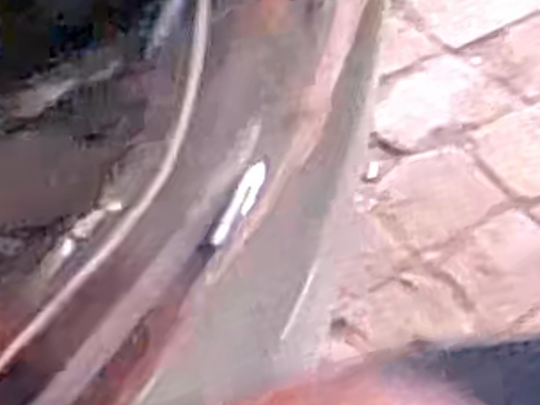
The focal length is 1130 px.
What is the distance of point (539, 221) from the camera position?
1171 millimetres

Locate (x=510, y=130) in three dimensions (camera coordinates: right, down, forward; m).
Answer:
(0.270, -0.082, 1.246)

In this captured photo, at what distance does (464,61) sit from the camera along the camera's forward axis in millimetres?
1324

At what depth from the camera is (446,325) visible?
1076mm

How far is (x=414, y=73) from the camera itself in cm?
132.2

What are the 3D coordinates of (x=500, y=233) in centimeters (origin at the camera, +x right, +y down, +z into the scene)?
(24.0, 3.2, 115.8)

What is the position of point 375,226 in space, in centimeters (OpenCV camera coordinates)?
(10.9, 2.4, 115.0)

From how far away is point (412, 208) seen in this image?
117.2 centimetres

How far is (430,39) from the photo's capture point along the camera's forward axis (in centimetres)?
134.4

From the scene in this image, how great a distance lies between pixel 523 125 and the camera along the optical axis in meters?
1.253

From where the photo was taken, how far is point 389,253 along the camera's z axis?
113.5 centimetres

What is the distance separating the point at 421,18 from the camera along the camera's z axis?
1357 millimetres

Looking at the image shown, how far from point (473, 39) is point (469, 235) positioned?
0.296 meters
